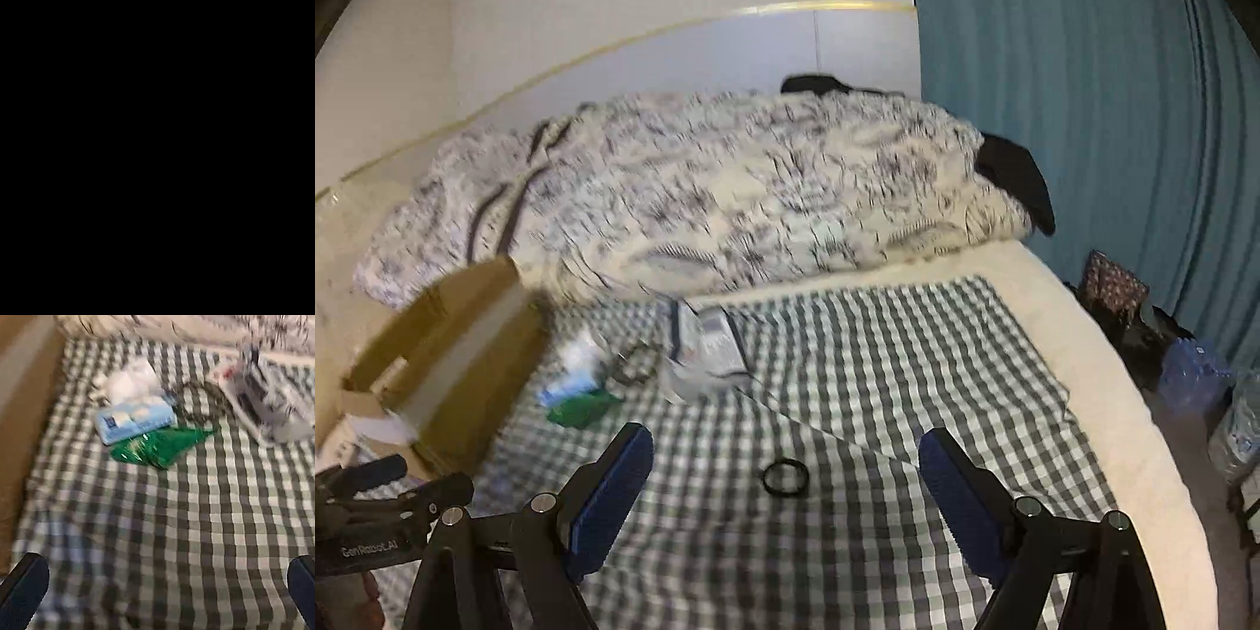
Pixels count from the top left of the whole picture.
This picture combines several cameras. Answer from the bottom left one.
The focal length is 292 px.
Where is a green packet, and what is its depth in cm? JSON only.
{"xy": [163, 446], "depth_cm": 25.0}
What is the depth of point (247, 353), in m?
0.29
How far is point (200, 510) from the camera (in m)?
0.24
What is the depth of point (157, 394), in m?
0.31
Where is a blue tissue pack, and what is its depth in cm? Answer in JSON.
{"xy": [133, 419], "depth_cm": 26.0}
